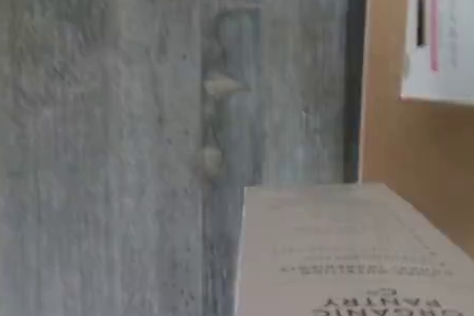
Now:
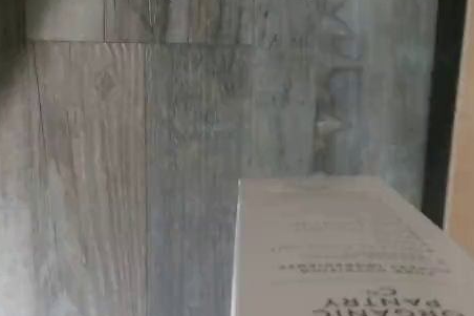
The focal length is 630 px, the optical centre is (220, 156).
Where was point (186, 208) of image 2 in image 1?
[40, 194]
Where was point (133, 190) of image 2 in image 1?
out of view
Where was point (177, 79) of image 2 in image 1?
[22, 26]
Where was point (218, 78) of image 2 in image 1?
[74, 24]
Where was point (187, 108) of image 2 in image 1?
[36, 64]
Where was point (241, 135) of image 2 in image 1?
[108, 99]
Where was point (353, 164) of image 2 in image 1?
[254, 135]
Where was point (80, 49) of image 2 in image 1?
out of view
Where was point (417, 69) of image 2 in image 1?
[331, 11]
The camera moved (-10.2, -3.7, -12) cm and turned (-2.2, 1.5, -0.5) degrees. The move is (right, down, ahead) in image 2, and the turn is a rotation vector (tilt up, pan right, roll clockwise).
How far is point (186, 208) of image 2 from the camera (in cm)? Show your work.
Same point in image 1: (40, 194)
Lens distortion: small
With the camera's turn undone = (40, 194) rotated by (2.2, -1.5, 0.5) degrees = (22, 168)
Shift in x = 22 - 186 = -164 px
Pixels from centre = 22 - 220 = -198 px
Depth = (focal length × move right - pixels from centre × move ahead) / shift = (630 × (-10.2) - (-198) × (-12)) / (-164) = (-6426 - 2376) / (-164) = -8802 / (-164) = 53.7 cm
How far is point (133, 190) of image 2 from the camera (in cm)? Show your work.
Same point in image 1: out of view, so can't triangulate
Estimated depth ≈ 53.8 cm
